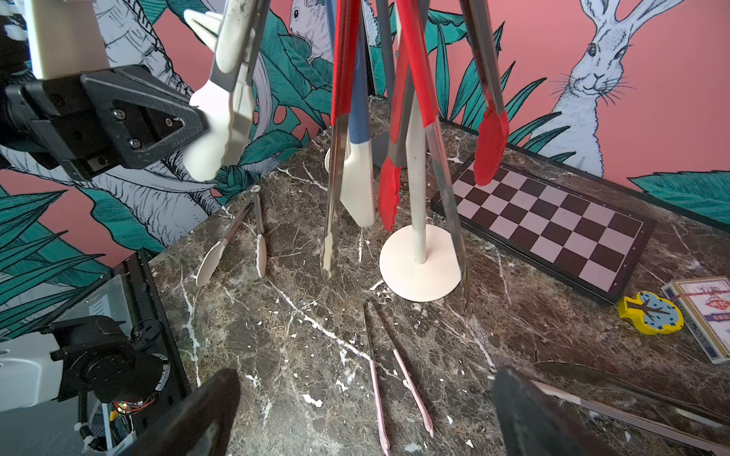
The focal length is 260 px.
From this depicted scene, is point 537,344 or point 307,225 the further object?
point 307,225

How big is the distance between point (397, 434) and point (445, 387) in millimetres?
81

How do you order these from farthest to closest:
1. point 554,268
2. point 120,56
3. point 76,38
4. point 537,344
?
point 120,56, point 554,268, point 537,344, point 76,38

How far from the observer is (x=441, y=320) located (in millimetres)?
378

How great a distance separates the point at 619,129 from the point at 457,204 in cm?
28.1

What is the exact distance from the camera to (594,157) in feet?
1.542

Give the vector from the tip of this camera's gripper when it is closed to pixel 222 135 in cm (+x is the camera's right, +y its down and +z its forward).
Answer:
(-11.3, -12.6, 11.2)

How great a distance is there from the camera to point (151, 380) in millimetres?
383

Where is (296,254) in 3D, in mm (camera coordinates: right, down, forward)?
(-127, 37, 497)

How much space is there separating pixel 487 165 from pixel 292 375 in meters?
0.366

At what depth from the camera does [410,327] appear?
38.3 centimetres

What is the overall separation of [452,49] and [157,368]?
77.0 centimetres

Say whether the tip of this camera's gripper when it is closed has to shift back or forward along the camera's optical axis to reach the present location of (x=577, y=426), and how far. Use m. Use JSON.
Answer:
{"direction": "back", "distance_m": 0.030}

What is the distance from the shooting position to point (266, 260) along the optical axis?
49.6 centimetres

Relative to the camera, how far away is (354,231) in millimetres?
499

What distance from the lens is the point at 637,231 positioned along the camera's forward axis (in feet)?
1.188

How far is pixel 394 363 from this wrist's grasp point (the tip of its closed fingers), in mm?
295

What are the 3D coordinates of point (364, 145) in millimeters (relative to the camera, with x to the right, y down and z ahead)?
(3, -67, 208)

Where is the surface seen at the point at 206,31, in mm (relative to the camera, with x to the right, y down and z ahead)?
(-101, -123, 166)

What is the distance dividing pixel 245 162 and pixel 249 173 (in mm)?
33

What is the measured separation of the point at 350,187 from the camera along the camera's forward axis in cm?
24.3

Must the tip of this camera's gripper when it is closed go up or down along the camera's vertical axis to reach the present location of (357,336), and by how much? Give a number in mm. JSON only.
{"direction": "down", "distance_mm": 94}

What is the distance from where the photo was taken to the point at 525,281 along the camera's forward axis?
0.385 metres

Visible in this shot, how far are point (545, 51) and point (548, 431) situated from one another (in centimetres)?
56.0

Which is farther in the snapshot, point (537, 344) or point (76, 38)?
point (537, 344)

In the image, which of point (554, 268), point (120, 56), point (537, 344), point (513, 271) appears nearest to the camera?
point (537, 344)

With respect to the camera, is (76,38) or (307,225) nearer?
(76,38)
